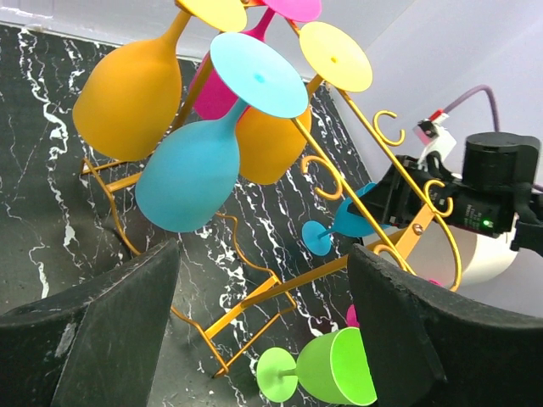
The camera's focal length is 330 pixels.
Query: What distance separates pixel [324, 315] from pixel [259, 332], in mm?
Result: ~145 millimetres
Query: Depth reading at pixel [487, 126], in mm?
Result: ~708 millimetres
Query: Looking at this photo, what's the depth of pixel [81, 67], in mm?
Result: ~545 millimetres
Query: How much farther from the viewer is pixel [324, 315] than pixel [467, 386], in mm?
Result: ~534 millimetres
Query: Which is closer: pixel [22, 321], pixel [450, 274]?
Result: pixel [22, 321]
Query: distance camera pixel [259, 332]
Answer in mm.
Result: ~508 millimetres
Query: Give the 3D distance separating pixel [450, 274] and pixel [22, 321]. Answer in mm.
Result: ~630 millimetres
